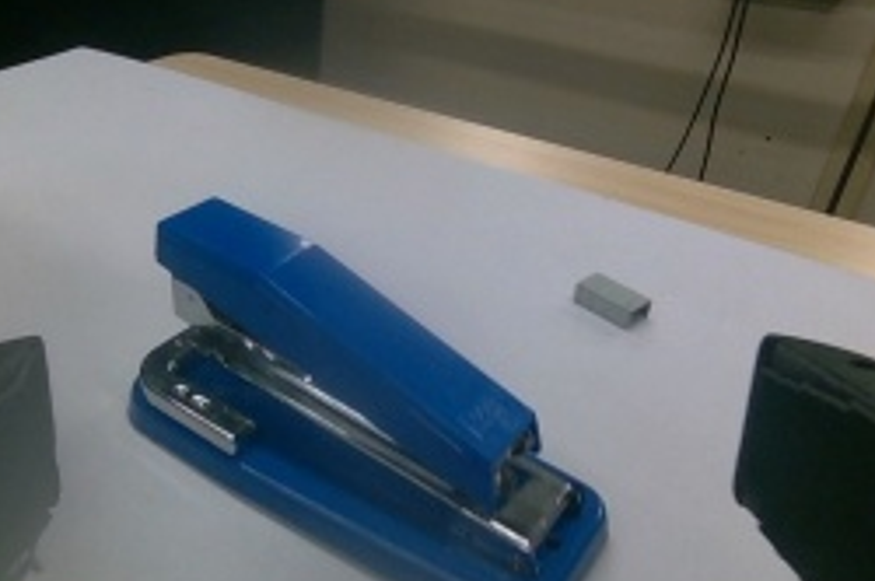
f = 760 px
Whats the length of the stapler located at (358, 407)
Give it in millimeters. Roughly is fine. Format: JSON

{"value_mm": 128}

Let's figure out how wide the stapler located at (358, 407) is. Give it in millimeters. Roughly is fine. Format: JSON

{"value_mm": 58}

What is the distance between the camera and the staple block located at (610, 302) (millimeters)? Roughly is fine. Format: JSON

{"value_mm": 268}

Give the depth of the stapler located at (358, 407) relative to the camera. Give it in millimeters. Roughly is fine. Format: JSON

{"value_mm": 183}

